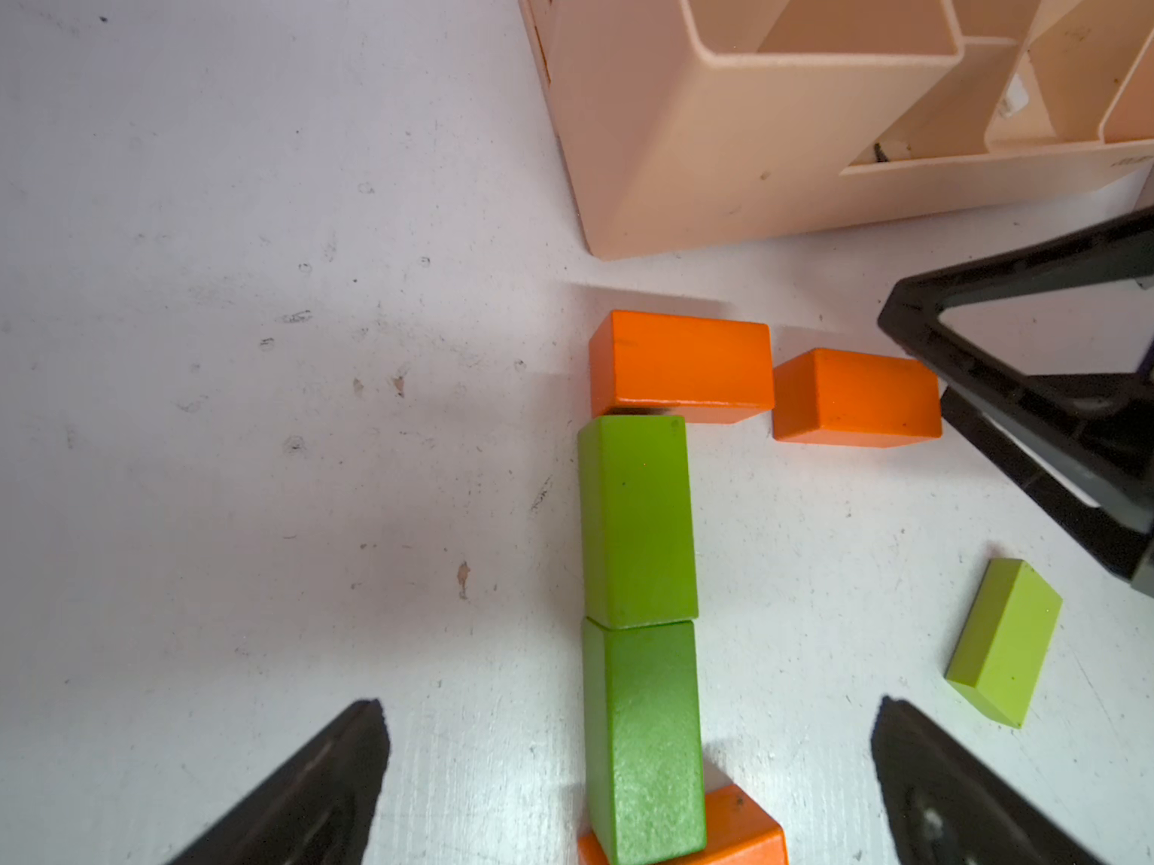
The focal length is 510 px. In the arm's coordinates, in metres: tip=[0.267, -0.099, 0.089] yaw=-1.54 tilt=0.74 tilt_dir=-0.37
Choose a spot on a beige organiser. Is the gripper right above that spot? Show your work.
Beige organiser: at (729, 111)
Spot straight below the gripper: (543, 652)
Error right in the picture ~ 0.025 m
Error up in the picture ~ 0.128 m
Picture right, in the arm's axes = (cos(yaw), sin(yaw)) = (cos(-1.54), sin(-1.54)) = (0.031, -1.000)
Picture up, in the arm's axes = (-sin(yaw), cos(yaw)) = (1.000, 0.031)
Move = error right * picture right + error up * picture up = 0.025 * (0.031, -1.000) + 0.128 * (1.000, 0.031) = (0.129, -0.021) m
New position = tip + move = (0.267, -0.099) + (0.129, -0.021) = (0.396, -0.120) m
Length of the move = sqrt(0.129**2 + (-0.021)**2) = 0.131 m
Lined up (within 0.02 m)? 0.131 >= 0.02, so no
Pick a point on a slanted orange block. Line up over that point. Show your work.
Slanted orange block: at (850, 400)
Spot straight below the gripper: (543, 652)
Error right in the picture ~ 0.105 m
Error up in the picture ~ 0.082 m
Picture right, in the arm's axes = (cos(yaw), sin(yaw)) = (cos(-1.54), sin(-1.54)) = (0.031, -1.000)
Picture up, in the arm's axes = (-sin(yaw), cos(yaw)) = (1.000, 0.031)
Move = error right * picture right + error up * picture up = 0.105 * (0.031, -1.000) + 0.082 * (1.000, 0.031) = (0.085, -0.102) m
New position = tip + move = (0.267, -0.099) + (0.085, -0.102) = (0.352, -0.201) m
Length of the move = sqrt(0.085**2 + (-0.102)**2) = 0.133 m
Already lined up (within 0.02 m)? 0.133 >= 0.02, so no
